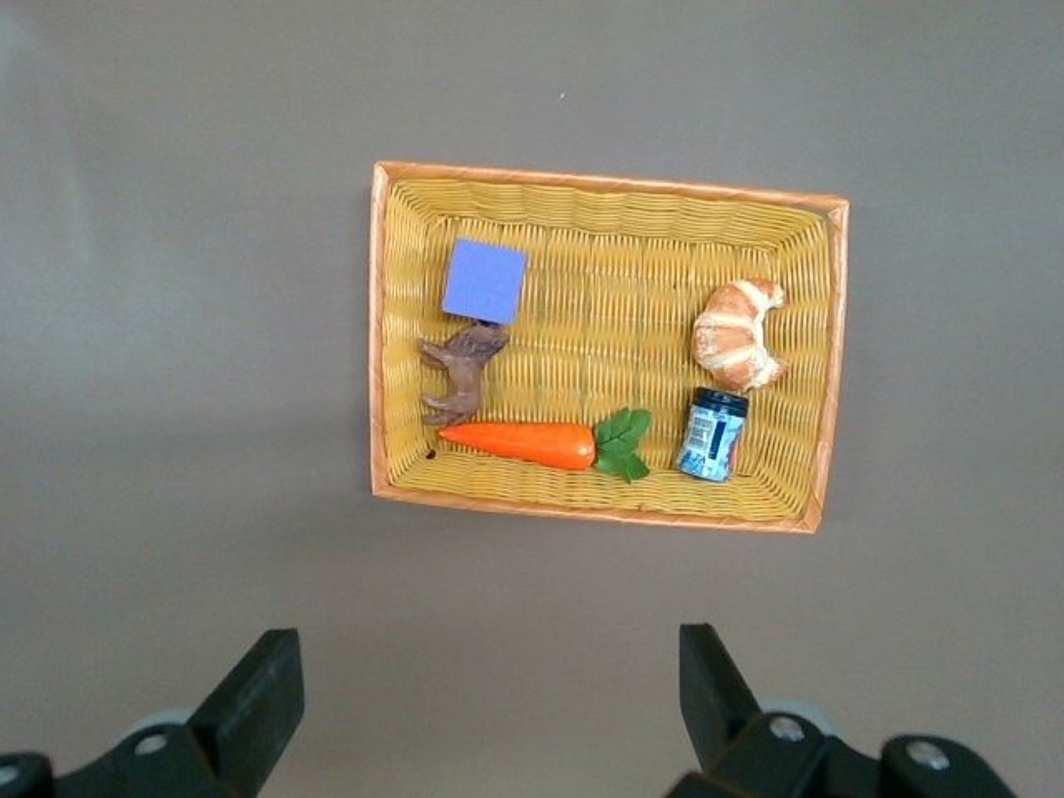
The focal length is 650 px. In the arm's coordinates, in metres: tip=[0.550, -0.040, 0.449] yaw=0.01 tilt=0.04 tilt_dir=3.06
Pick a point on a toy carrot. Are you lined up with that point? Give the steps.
Toy carrot: pixel (552, 444)
Spot straight below the gripper: (539, 411)
Error right in the picture ≈ 0.013 m
Error up in the picture ≈ -0.027 m
Picture right, in the arm's axes = (cos(yaw), sin(yaw)) = (cos(0.01), sin(0.01)) = (1.000, 0.010)
Picture up, in the arm's axes = (-sin(yaw), cos(yaw)) = (-0.010, 1.000)
Move = error right × picture right + error up × picture up = 0.013 × (1.000, 0.010) + (-0.027) × (-0.010, 1.000) = (0.013, -0.027) m
New position = tip + move = (0.550, -0.040) + (0.013, -0.027) = (0.563, -0.067) m
Distance to move = √(0.013² + (-0.027)²) = 0.030 m
Lined up (within 0.02 m)? 0.030 ≥ 0.02, so no
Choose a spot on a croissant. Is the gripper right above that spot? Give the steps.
Croissant: pixel (729, 328)
Spot straight below the gripper: (539, 411)
Error right in the picture ≈ 0.166 m
Error up in the picture ≈ 0.076 m
Picture right, in the arm's axes = (cos(yaw), sin(yaw)) = (cos(0.01), sin(0.01)) = (1.000, 0.010)
Picture up, in the arm's axes = (-sin(yaw), cos(yaw)) = (-0.010, 1.000)
Move = error right × picture right + error up × picture up = 0.166 × (1.000, 0.010) + 0.076 × (-0.010, 1.000) = (0.165, 0.078) m
New position = tip + move = (0.550, -0.040) + (0.165, 0.078) = (0.715, 0.038) m
Distance to move = √(0.165² + 0.078²) = 0.183 m
Lined up (within 0.02 m)? 0.183 ≥ 0.02, so no
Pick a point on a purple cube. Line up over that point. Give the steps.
Purple cube: pixel (486, 273)
Spot straight below the gripper: (539, 411)
Error right in the picture ≈ -0.040 m
Error up in the picture ≈ 0.123 m
Picture right, in the arm's axes = (cos(yaw), sin(yaw)) = (cos(0.01), sin(0.01)) = (1.000, 0.010)
Picture up, in the arm's axes = (-sin(yaw), cos(yaw)) = (-0.010, 1.000)
Move = error right × picture right + error up × picture up = -0.040 × (1.000, 0.010) + 0.123 × (-0.010, 1.000) = (-0.041, 0.123) m
New position = tip + move = (0.550, -0.040) + (-0.041, 0.123) = (0.509, 0.083) m
Distance to move = √((-0.041)² + 0.123²) = 0.130 m
Already lined up (within 0.02 m)? 0.130 ≥ 0.02, so no
